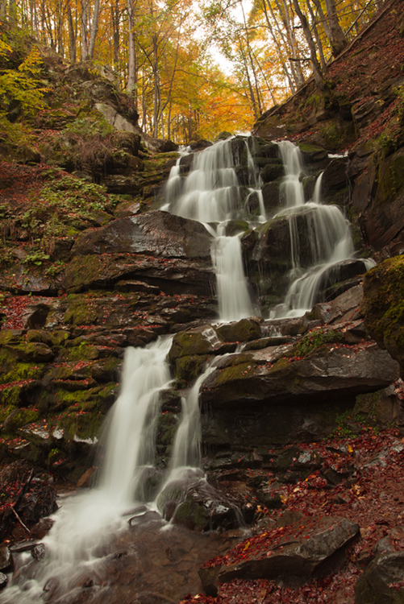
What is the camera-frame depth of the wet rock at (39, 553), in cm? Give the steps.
Edges: (38, 543), (38, 560)
Physical size across the line of sight ≈ 25.1 cm
Size in the image = 560 - 543 = 17 px
Focal length ≈ 340 px
Distance = focal length × physical size / size in the image = 340 × 25.1 / 17 = 502.0 cm
